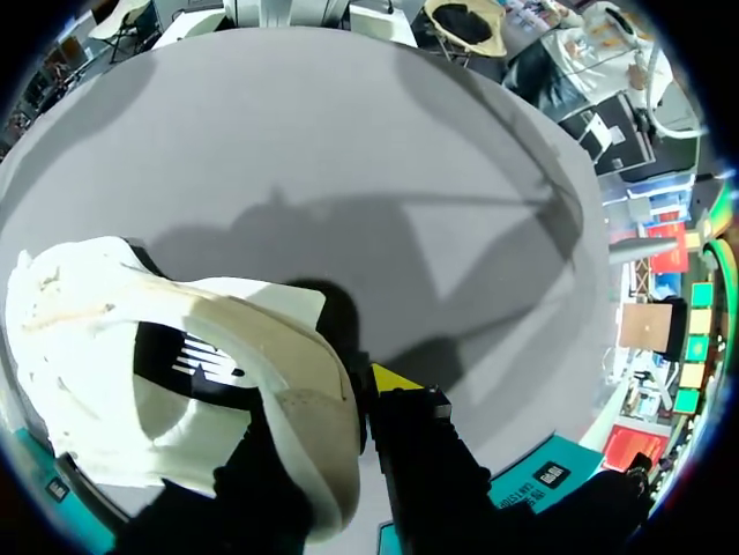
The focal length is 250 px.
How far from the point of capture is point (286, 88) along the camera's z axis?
16.6 cm

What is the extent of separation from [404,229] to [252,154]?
0.450 ft

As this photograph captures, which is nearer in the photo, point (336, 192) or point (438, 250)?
point (336, 192)

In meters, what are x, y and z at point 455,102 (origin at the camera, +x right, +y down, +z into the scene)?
(0.111, -0.207, 0.220)

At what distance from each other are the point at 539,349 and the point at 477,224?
19.6cm

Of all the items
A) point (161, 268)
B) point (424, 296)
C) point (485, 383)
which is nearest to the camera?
point (161, 268)

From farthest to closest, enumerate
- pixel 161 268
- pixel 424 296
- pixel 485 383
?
pixel 485 383
pixel 424 296
pixel 161 268

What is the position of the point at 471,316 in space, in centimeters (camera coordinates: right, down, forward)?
(10.4, 3.7, 21.3)

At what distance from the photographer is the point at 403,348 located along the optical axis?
192 mm

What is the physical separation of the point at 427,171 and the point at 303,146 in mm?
112

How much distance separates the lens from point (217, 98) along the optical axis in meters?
0.147

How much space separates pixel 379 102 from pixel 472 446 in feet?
1.274

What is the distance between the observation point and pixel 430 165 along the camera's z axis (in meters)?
0.204

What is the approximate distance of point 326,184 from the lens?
0.176 meters

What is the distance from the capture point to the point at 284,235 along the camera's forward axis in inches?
6.57

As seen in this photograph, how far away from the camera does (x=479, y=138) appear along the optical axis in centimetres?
22.7

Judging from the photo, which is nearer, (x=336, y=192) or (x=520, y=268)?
(x=336, y=192)

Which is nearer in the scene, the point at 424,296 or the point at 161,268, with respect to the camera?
the point at 161,268

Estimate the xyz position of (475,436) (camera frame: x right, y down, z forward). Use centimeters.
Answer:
(13.2, 18.6, 21.8)

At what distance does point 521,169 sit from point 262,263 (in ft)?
1.050

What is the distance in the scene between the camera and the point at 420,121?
204 mm

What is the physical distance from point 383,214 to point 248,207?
10.4cm

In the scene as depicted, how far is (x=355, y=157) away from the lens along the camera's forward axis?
183mm
